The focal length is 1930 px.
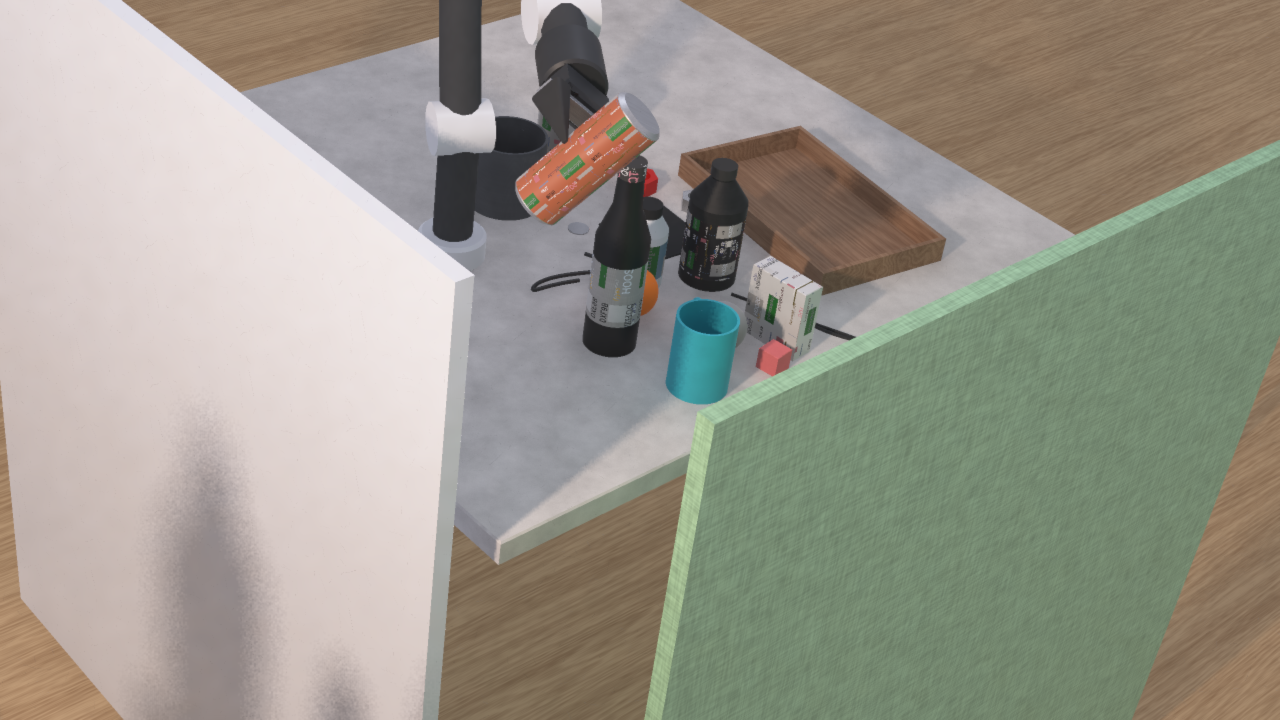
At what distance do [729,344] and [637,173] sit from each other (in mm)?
204

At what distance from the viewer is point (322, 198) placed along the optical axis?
170.9 cm

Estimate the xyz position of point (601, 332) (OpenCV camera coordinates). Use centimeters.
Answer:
(-4.2, -3.0, 209.6)

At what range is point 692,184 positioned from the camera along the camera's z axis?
2.422 m

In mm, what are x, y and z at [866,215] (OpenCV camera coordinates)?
(283, -180, 2415)

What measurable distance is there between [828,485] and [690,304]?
0.408 m

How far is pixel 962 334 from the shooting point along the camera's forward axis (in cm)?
173.0

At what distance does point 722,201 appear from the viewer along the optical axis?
2178 millimetres

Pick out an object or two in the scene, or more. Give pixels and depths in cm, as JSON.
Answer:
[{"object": "bottle", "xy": [714, 230], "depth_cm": 219.1}]

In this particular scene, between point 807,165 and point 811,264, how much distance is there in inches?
11.09

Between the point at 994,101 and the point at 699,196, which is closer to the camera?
the point at 699,196

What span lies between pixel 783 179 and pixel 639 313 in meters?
0.443

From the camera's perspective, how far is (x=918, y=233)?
93.24 inches

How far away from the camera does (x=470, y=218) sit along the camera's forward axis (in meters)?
2.191

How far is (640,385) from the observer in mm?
2078

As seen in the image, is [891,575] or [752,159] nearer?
[891,575]

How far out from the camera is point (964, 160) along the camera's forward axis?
13.254ft

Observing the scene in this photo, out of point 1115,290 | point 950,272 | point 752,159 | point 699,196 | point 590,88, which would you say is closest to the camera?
point 590,88
